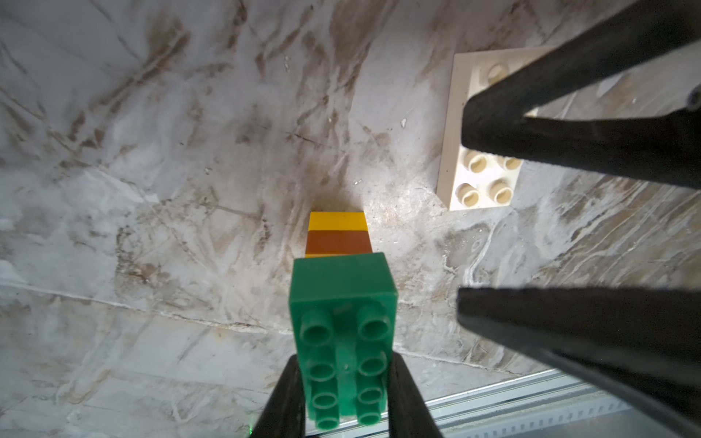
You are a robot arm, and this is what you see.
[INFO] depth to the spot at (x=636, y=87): 120 mm
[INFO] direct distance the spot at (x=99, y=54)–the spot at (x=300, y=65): 83 mm
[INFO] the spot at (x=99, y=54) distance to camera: 103 mm
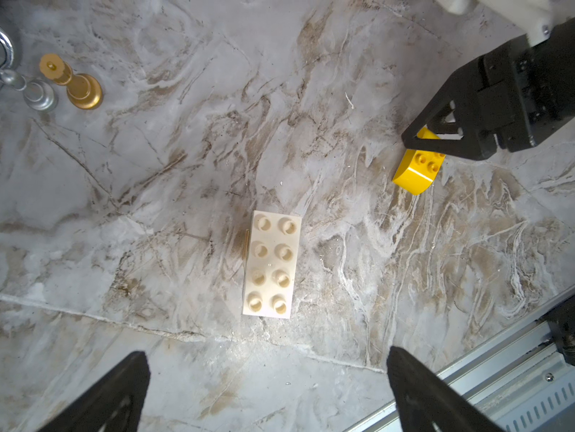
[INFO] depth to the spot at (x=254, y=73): 249 mm
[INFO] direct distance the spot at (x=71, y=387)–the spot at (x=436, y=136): 442 mm
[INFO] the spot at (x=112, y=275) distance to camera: 222 mm
